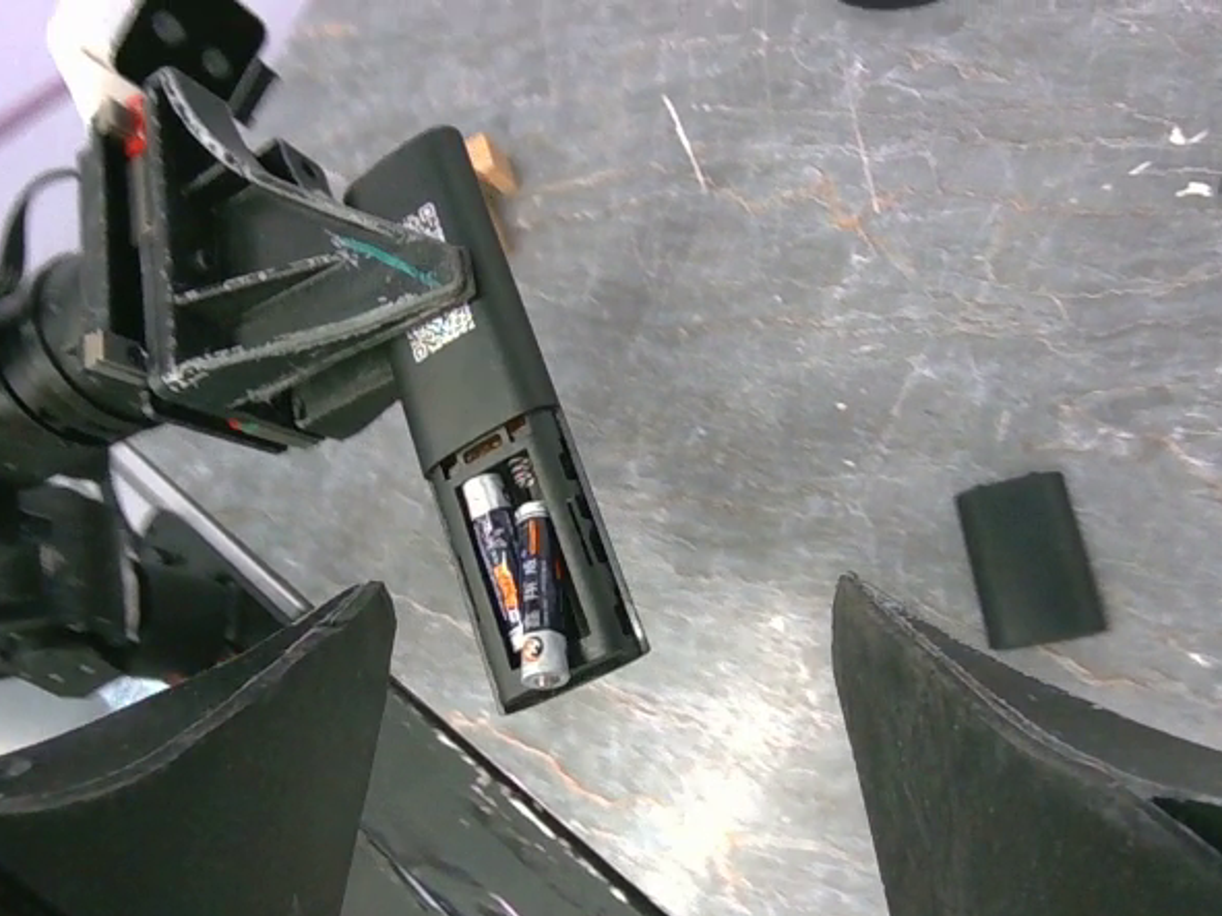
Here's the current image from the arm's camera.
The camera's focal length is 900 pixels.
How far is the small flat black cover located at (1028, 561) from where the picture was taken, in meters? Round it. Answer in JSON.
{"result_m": 0.33}
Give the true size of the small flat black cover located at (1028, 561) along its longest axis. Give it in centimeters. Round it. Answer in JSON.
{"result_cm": 6}
